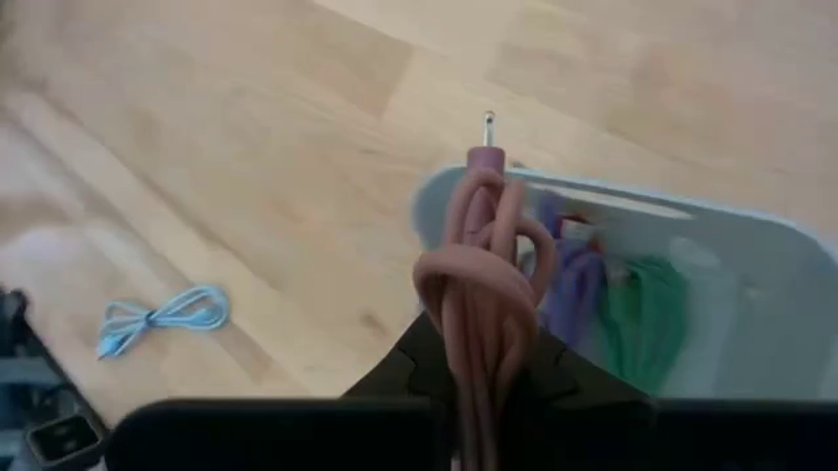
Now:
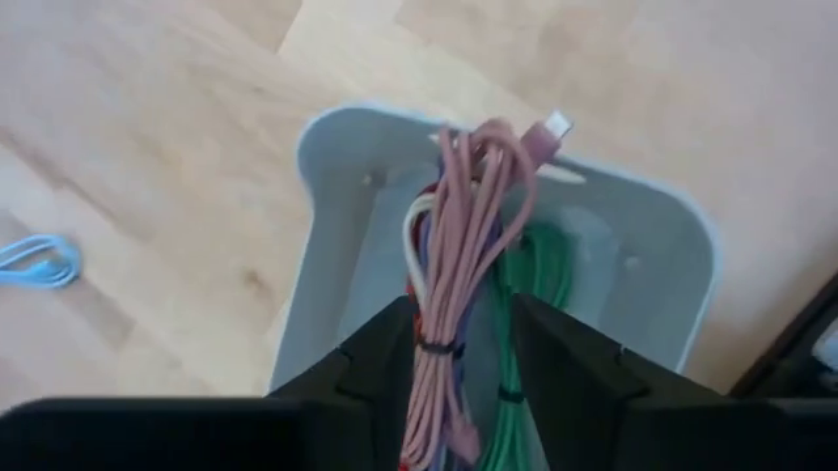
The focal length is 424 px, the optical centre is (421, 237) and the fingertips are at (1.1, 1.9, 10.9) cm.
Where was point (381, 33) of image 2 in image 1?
[476, 91]
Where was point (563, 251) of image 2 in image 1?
[676, 284]
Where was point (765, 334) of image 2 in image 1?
out of view
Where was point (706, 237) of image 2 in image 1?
[831, 263]
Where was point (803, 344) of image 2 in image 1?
out of view
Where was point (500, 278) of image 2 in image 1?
[606, 313]
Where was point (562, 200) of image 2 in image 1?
[671, 236]
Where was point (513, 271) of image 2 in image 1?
[620, 306]
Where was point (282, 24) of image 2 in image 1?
[385, 92]
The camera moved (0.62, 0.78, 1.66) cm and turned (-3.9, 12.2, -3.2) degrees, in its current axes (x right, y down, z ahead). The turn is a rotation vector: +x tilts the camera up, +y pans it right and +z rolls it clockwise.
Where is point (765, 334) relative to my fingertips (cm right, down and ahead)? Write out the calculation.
Same point in image 1: out of view, so can't triangulate
Depth: about 18.7 cm
Right of the camera: about 15.4 cm
Down from the camera: about 4.3 cm
Offset = (right, down, depth) - fingertips = (15.4, 4.3, 18.7) - (1.1, 1.9, 10.9) = (14.3, 2.4, 7.8) cm
Would the fingertips close on that exact spot? no
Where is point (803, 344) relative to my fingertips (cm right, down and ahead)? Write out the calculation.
Same point in image 1: out of view, so can't triangulate
Depth: about 17.4 cm
Right of the camera: about 15.9 cm
Down from the camera: about 4.5 cm
Offset = (right, down, depth) - fingertips = (15.9, 4.5, 17.4) - (1.1, 1.9, 10.9) = (14.8, 2.6, 6.5) cm
Would the fingertips close on that exact spot? no
